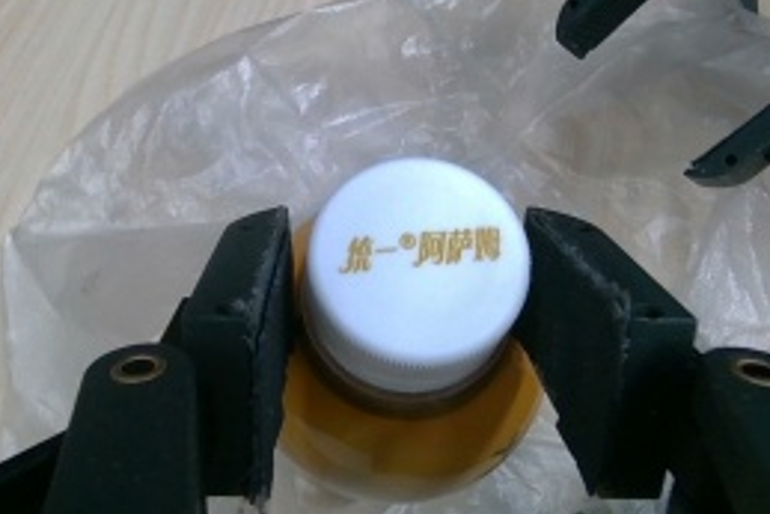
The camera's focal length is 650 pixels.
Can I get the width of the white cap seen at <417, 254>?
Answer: 28 mm
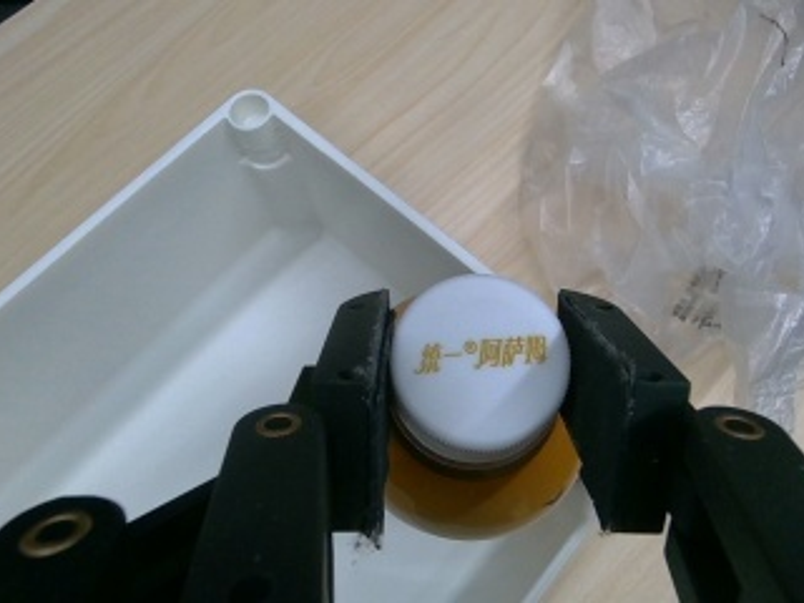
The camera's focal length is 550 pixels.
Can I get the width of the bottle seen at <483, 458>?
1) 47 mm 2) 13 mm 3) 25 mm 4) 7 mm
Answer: 3
